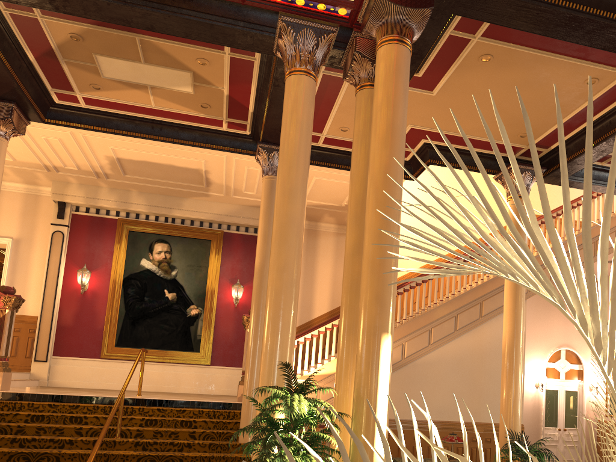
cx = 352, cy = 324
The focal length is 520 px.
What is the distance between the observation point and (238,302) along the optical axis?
43.9 ft

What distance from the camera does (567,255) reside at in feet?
38.6

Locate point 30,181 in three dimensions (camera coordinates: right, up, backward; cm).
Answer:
(-760, 338, -1239)

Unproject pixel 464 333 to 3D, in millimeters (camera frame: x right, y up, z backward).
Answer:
(2407, -196, -10940)

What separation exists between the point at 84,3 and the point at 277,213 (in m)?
3.12

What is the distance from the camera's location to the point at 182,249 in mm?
13167

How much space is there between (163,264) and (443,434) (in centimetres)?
793

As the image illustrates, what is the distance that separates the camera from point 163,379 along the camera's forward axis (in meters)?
12.8

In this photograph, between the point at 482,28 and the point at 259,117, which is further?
the point at 259,117

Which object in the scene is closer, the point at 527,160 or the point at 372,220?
the point at 372,220

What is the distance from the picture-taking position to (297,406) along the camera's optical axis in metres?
4.48

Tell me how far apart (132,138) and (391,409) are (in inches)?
285

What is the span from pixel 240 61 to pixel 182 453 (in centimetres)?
567

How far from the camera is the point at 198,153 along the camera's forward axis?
10.3m

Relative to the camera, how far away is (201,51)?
6896mm

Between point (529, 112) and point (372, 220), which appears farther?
point (529, 112)

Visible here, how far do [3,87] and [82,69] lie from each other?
45.4 inches

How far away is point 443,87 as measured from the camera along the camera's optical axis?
740 centimetres

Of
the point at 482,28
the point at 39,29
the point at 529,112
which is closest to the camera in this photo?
the point at 482,28

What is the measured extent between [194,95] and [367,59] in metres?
3.37

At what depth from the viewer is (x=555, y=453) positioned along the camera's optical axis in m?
15.6

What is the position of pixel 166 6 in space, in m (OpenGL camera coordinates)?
(-2.06, 3.48, -5.74)

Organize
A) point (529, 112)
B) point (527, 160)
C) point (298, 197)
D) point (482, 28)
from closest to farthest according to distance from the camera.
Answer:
point (298, 197) < point (482, 28) < point (529, 112) < point (527, 160)
